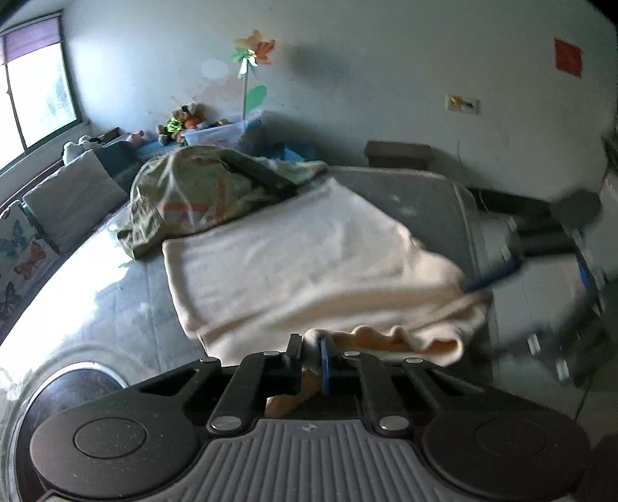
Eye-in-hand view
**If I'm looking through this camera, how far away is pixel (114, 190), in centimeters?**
The camera is 151.4cm from pixel (114, 190).

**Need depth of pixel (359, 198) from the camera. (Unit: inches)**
15.7in, roughly.

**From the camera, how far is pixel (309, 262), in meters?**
About 0.317m.

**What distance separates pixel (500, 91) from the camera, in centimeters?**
Maybe 105.1cm.

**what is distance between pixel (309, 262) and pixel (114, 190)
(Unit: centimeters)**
183.9cm or so.

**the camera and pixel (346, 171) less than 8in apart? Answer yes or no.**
no

